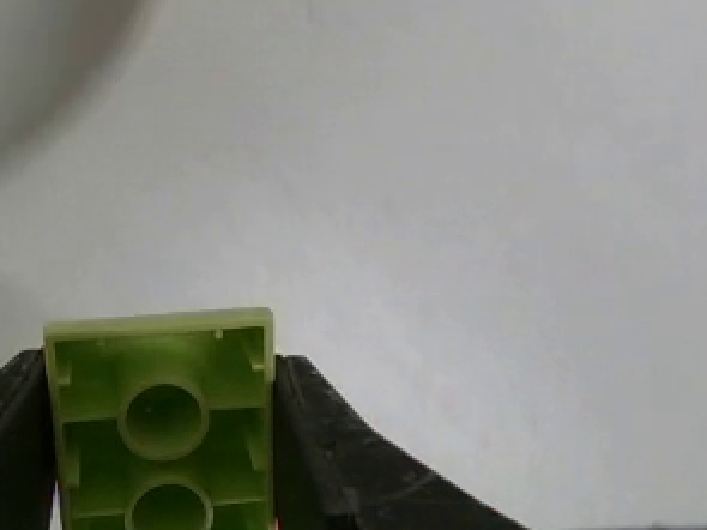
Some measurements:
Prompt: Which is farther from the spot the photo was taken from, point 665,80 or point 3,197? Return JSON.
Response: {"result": "point 665,80"}

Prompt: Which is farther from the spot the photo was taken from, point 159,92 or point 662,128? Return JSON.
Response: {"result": "point 662,128"}

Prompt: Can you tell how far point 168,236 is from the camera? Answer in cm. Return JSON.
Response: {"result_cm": 27.3}

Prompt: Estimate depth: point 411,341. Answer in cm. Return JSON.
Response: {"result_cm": 29.7}

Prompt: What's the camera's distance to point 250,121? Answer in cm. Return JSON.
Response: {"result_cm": 28.2}

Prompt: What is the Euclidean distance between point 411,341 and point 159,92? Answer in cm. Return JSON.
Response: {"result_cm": 10.8}

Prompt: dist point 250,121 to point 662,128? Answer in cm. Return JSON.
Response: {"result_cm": 13.9}

